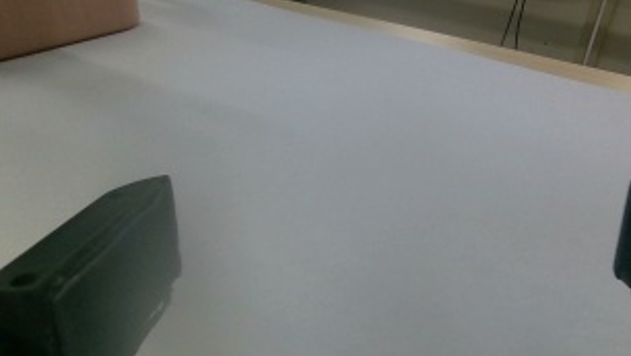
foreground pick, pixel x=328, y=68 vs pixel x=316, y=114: pixel x=316, y=114
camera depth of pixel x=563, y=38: 132.1 centimetres
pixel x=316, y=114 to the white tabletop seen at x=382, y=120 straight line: 4.8 centimetres
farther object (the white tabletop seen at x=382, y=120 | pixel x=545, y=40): pixel x=545, y=40
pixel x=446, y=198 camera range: 24.4 centimetres
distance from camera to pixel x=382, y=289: 19.7 centimetres
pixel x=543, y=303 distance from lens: 18.6 centimetres
